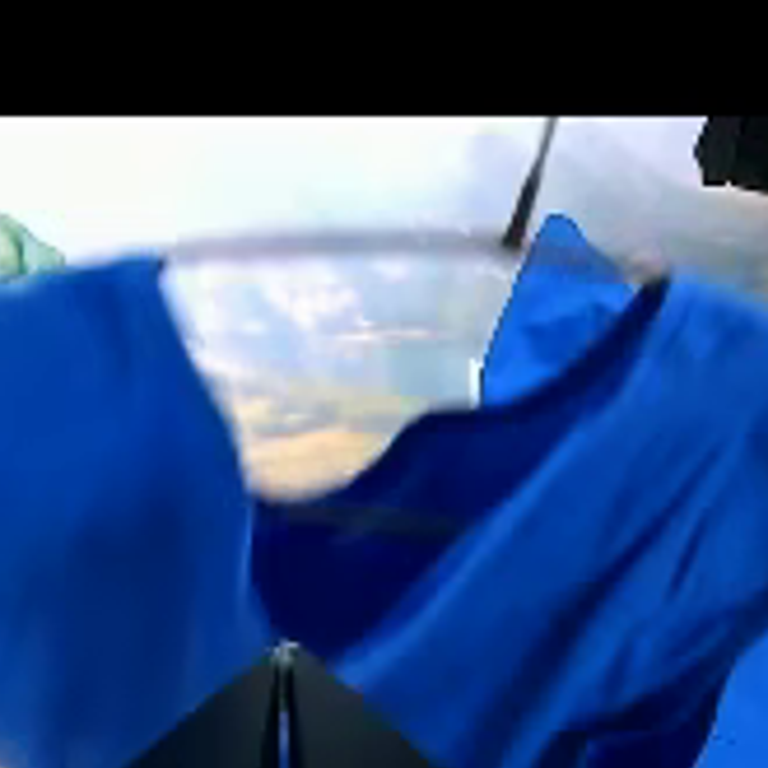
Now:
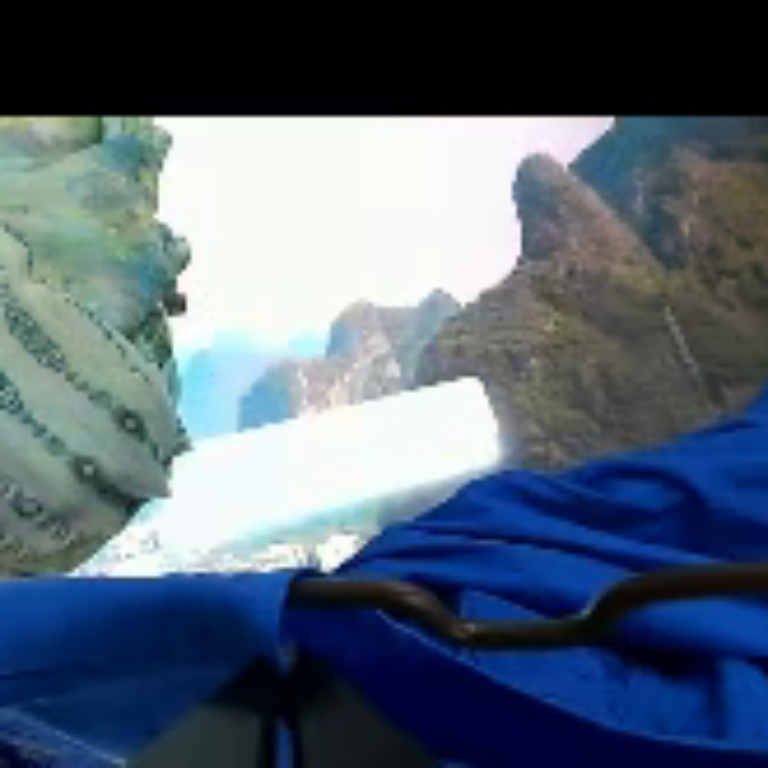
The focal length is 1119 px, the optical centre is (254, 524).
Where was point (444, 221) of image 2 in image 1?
[306, 316]
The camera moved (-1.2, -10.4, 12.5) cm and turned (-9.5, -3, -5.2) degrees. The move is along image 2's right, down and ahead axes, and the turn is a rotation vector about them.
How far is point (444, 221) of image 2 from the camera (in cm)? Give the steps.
In image 1: (306, 316)
Lens distortion: small
Corrected for the turn = (306, 316) rotated by (9.5, 3, 5.2) degrees = (397, 124)
Disparity in y = 124 - 221 = -97 px
Pixels from centre = 124 - 524 = -400 px
Depth = (focal length × move down - pixels from centre × move ahead) / disparity = (1119 × (-10.4) - (-400) × 12.5) / (-97) = (-11637.6 - (-5000)) / (-97) = -6637.6 / (-97) = 68.4 cm
